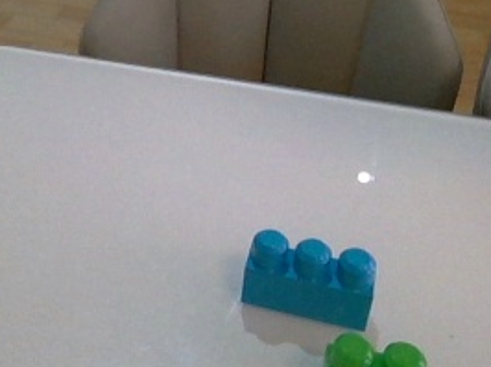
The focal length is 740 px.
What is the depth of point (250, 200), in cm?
68.8
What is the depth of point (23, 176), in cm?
71.2
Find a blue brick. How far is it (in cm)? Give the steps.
Location: (307, 283)
Edge pixels: (245, 265), (372, 292)
Size in the image = √((372 − 245)² + (292 − 265)²) = 130 px
Actual size ≈ 9.2 cm
Depth = focal length × actual size / size in the image = 740 × 9.2 / 130 = 52.4 cm
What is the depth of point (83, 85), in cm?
85.7
